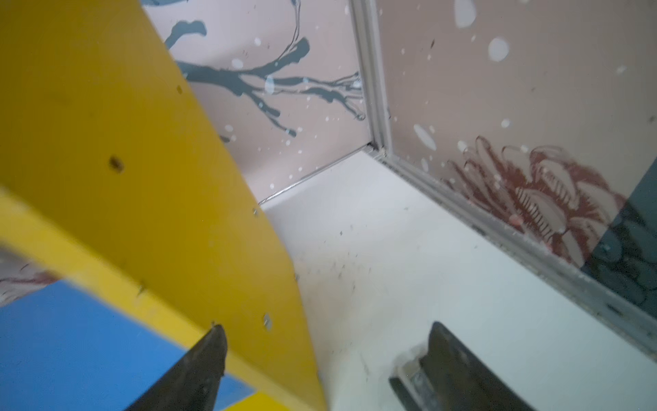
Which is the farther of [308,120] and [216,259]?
[308,120]

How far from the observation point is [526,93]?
259mm

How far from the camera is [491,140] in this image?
325 millimetres

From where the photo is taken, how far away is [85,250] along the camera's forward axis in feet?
0.21

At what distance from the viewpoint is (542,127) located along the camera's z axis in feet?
0.85

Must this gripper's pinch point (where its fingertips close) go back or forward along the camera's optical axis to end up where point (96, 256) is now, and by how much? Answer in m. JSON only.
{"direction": "back", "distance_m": 0.028}

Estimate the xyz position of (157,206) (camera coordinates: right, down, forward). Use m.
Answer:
(-0.074, 0.002, 0.101)

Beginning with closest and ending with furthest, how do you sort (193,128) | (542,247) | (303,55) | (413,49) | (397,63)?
(193,128) < (542,247) < (413,49) < (397,63) < (303,55)

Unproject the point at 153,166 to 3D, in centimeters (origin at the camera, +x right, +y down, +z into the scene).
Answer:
(-8.3, -1.6, 10.9)

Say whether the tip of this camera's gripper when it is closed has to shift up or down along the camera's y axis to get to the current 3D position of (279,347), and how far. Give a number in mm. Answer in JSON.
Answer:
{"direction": "down", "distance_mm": 53}

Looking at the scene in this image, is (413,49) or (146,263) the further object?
(413,49)

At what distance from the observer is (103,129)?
0.09 meters

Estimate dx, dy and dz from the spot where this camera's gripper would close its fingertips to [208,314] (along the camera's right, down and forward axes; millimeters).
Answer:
(-54, -2, 12)

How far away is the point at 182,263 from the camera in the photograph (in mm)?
102

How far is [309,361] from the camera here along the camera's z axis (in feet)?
0.79

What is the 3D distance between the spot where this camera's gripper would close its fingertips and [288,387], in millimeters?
101

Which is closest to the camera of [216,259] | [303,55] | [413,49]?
[216,259]

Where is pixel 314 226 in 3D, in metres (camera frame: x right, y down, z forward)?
(-0.024, 0.042, 0.425)

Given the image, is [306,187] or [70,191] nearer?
[70,191]

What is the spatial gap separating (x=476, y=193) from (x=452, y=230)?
10.7cm

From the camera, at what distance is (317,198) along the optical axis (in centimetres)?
48.2

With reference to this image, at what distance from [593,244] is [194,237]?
40.9 cm

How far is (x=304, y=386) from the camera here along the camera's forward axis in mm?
195

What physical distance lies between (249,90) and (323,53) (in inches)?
6.43

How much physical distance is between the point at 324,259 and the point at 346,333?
0.11 meters

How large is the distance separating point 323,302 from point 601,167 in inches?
13.17
